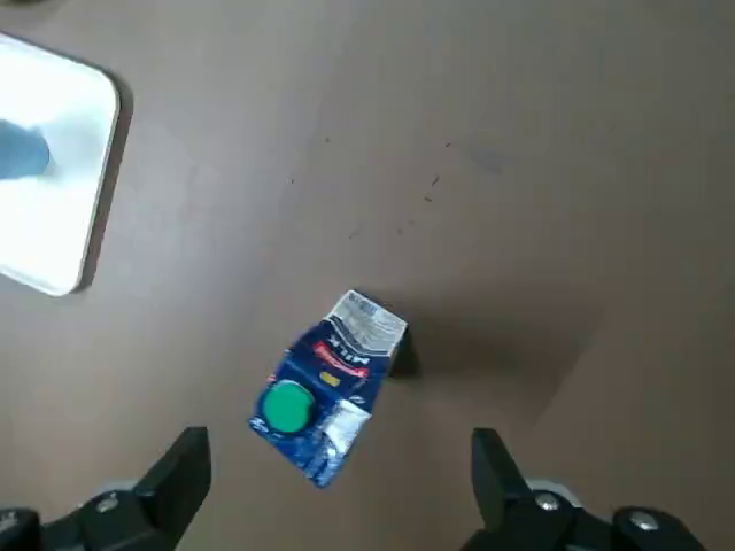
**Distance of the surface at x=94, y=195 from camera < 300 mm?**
Nope

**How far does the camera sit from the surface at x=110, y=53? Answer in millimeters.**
From the lens, the surface at x=110, y=53 is about 484 mm away.

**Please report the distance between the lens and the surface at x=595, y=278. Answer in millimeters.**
The z-distance from the camera to the surface at x=595, y=278 is 432 mm.

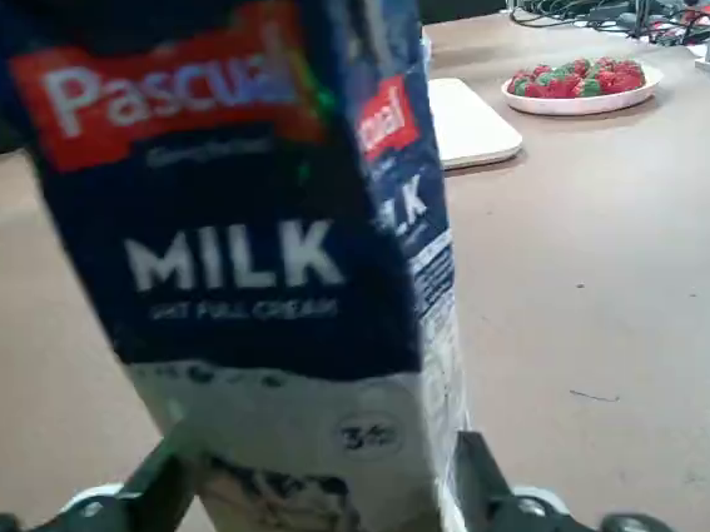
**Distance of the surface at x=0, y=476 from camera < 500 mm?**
Yep

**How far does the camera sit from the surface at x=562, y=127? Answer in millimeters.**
From the lens, the surface at x=562, y=127 is about 526 mm away.

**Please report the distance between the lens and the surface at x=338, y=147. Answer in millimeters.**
The z-distance from the camera to the surface at x=338, y=147 is 77 mm.

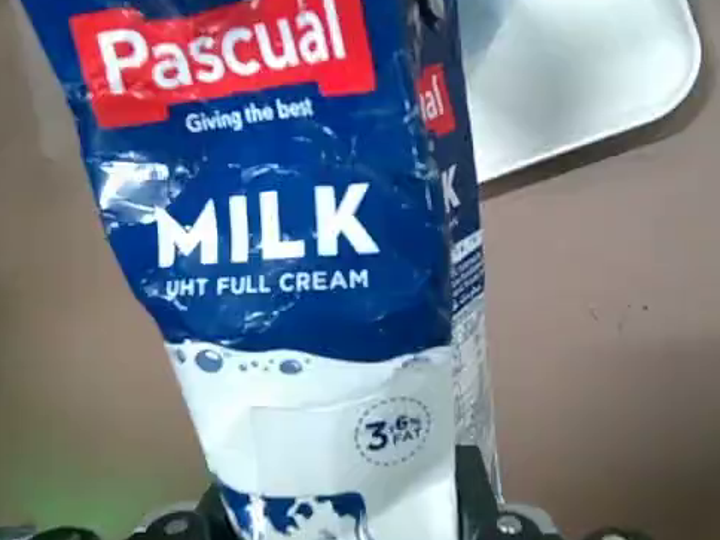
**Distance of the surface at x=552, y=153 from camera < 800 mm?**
Yep

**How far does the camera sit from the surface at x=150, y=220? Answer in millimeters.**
From the lens, the surface at x=150, y=220 is about 90 mm away.

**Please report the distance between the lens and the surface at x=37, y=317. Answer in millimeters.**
The z-distance from the camera to the surface at x=37, y=317 is 567 mm.

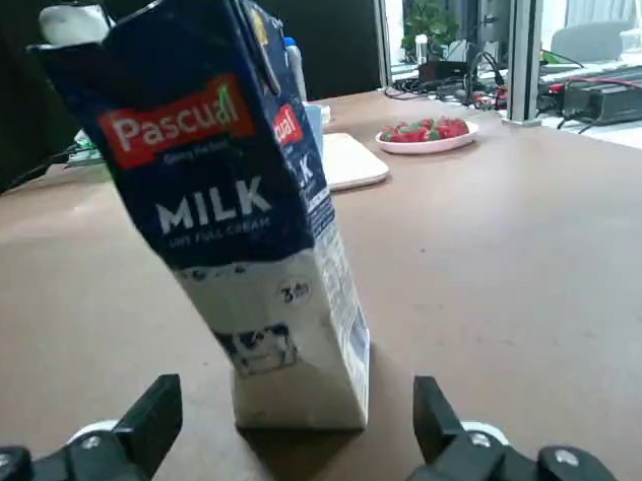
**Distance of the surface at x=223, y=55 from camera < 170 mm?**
Yep

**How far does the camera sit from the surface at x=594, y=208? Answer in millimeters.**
From the lens, the surface at x=594, y=208 is about 380 mm away.

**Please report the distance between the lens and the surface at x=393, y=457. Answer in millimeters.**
The z-distance from the camera to the surface at x=393, y=457 is 181 mm.

